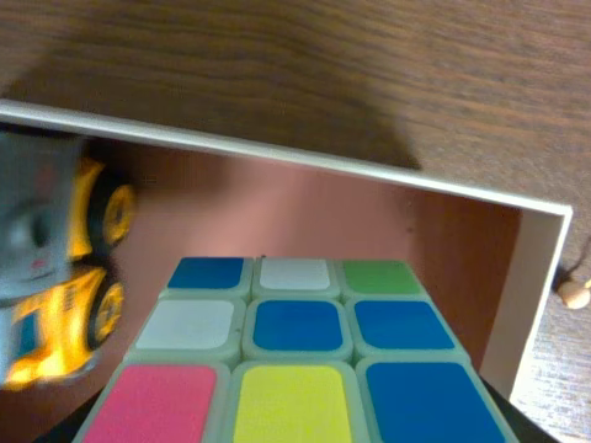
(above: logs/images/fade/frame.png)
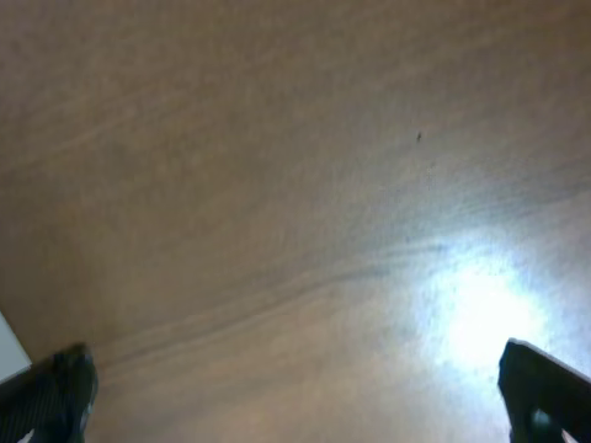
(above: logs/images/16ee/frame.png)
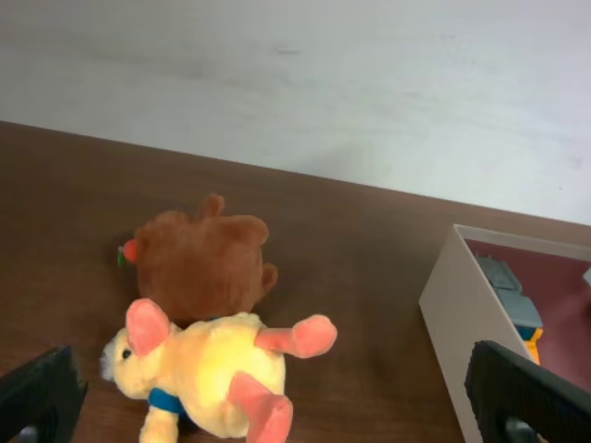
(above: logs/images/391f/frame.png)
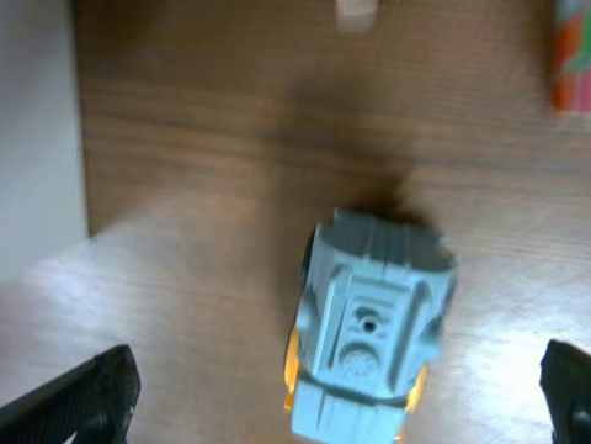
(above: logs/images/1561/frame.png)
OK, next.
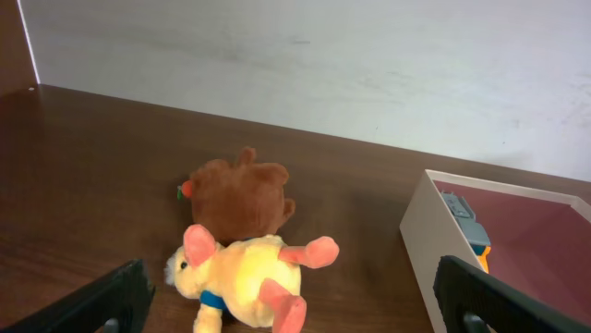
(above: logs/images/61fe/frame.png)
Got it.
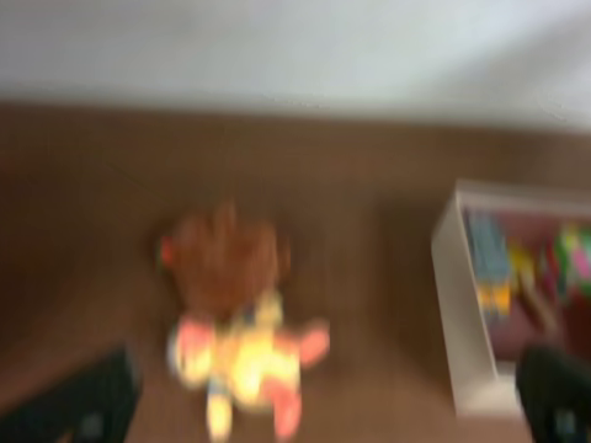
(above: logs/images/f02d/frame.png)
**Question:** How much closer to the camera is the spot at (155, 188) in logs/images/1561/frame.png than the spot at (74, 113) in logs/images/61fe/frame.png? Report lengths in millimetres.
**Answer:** 319

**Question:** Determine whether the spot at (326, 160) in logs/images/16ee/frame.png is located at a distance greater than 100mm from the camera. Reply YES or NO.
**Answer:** YES

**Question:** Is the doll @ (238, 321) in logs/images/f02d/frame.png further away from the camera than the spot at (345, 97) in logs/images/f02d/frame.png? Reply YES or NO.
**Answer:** NO

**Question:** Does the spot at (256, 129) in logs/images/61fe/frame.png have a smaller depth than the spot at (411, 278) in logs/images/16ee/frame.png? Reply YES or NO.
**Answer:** NO

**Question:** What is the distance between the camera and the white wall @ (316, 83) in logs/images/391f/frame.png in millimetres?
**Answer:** 563

